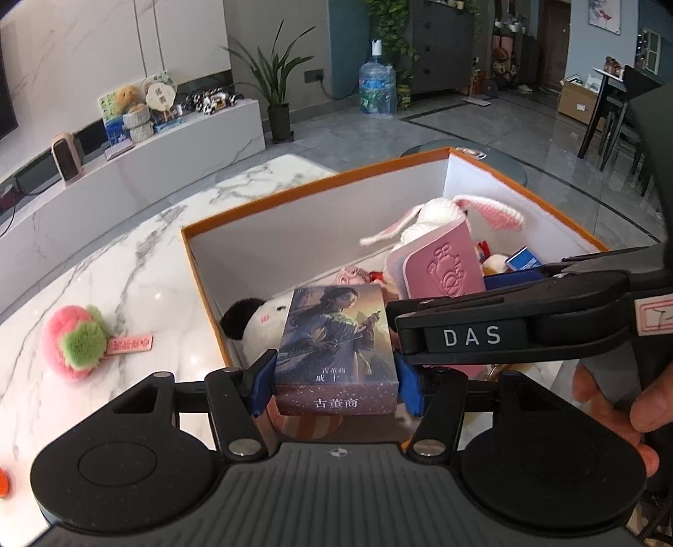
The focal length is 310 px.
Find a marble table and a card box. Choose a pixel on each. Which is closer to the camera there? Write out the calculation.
Marble table: at (126, 261), depth ≈ 38.0 cm
Card box: at (337, 337), depth ≈ 14.3 cm
Depths: 14.3 < 38.0
Answer: card box
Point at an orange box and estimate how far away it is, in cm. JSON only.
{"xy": [295, 189], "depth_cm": 25.1}
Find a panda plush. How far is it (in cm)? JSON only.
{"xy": [253, 316], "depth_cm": 22.1}
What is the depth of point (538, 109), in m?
2.643
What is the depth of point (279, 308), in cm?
22.0
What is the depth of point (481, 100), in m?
2.535
